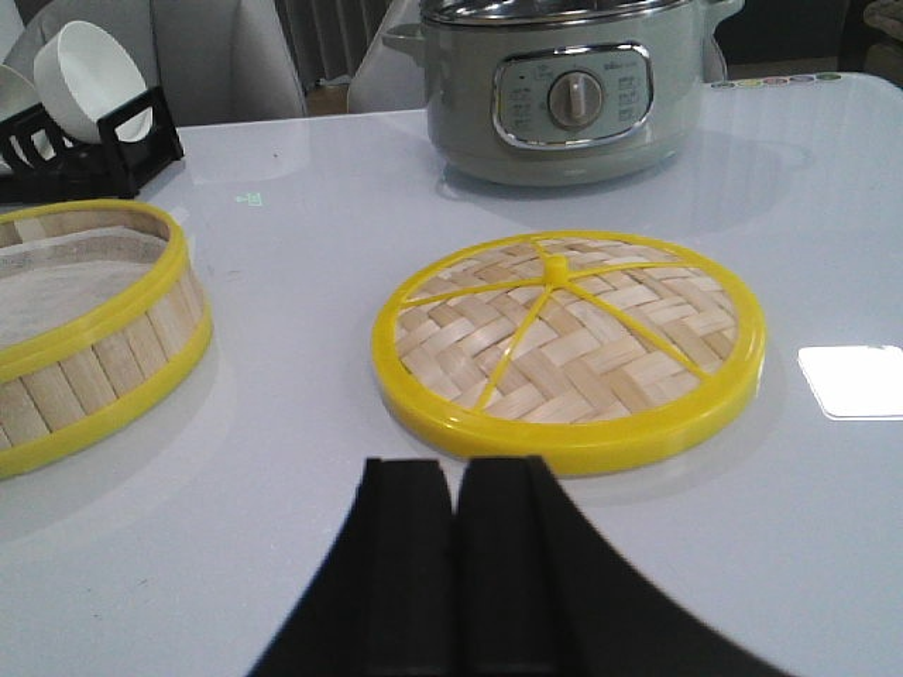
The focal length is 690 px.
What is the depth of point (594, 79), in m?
0.52
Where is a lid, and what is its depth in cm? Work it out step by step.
Pixel: (594, 351)
Endpoints: (373, 352), (762, 352)
Size in pixels = 762 - 373 = 389 px
True size: about 20.7 cm
Depth = focal length * true size / size in pixels = 690 * 20.7 / 389 = 36.7 cm
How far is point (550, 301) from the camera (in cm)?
38.5
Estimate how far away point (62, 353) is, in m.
0.36
